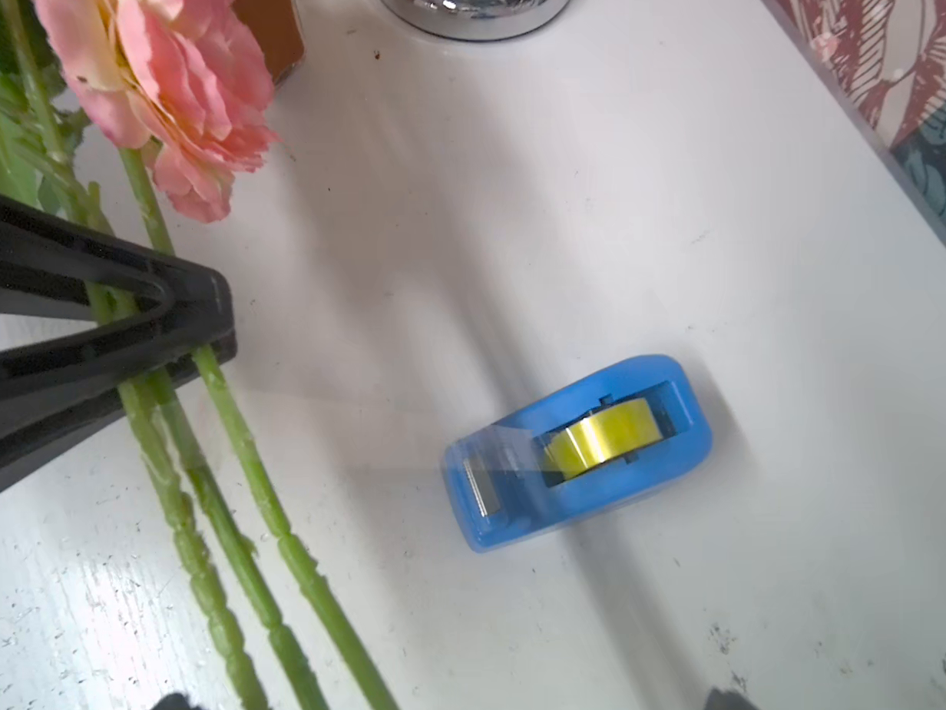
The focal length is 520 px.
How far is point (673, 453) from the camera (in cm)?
22.4
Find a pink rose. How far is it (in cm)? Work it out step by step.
Position in the image: (167, 77)
Opposite edges: (88, 114), (251, 33)
Span in pixels = sqrt((251 - 88)^2 + (114 - 33)^2) = 182 px
Real span ≈ 4.5 cm
Distance = focal length * real span / span in pixels = 520 * 4.5 / 182 = 12.9 cm
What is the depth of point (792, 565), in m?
0.264
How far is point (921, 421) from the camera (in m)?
0.286
